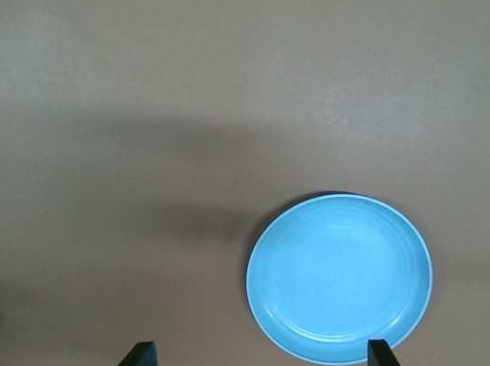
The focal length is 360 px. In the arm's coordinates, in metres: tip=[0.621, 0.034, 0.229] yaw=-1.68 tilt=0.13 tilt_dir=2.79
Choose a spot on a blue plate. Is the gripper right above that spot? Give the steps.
Blue plate: pixel (341, 268)
Going straight down, the gripper lands at: (279, 225)
Gap right in the image ≈ 0.066 m
Gap up in the image ≈ -0.054 m
Image right, in the arm's axes = (cos(yaw), sin(yaw)) = (cos(-1.68), sin(-1.68)) = (-0.109, -0.994)
Image up, in the arm's axes = (-sin(yaw), cos(yaw)) = (0.994, -0.109)
Move = gap right · image right + gap up · image up = 0.066 · (-0.109, -0.994) + (-0.054) · (0.994, -0.109) = (-0.061, -0.060) m
Goal = tip + move = (0.621, 0.034) + (-0.061, -0.060) = (0.560, -0.026) m
Length of the move = √((-0.061)² + (-0.060)²) = 0.086 m
Lined up (within 0.02 m)? 0.086 ≥ 0.02, so no
